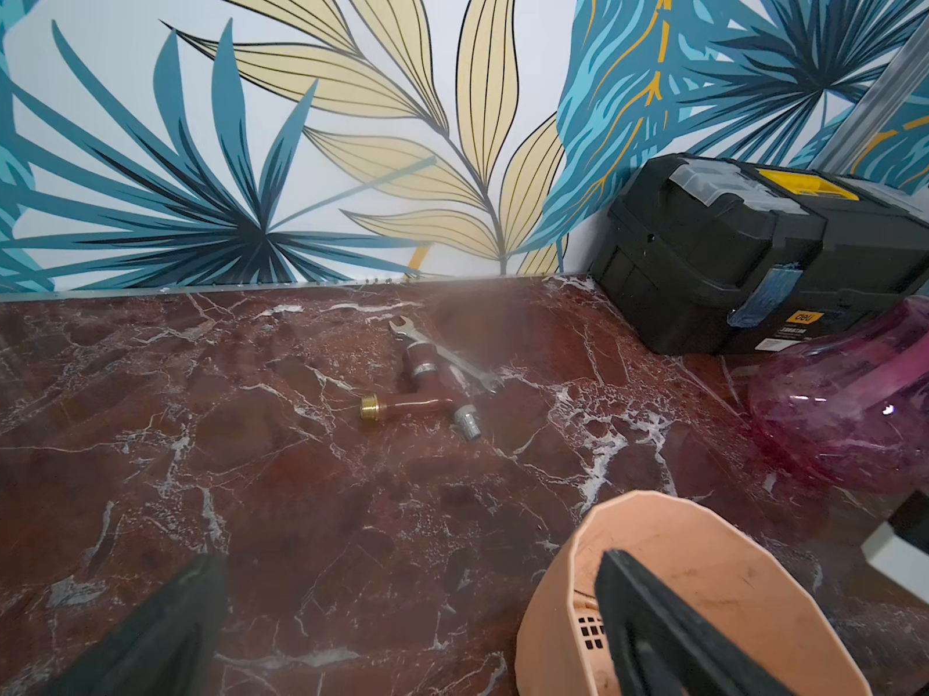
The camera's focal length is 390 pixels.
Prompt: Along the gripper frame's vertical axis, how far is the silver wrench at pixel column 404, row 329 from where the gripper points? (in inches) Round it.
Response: Go 4 inches down.

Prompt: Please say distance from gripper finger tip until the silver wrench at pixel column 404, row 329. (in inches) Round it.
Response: 15 inches away.

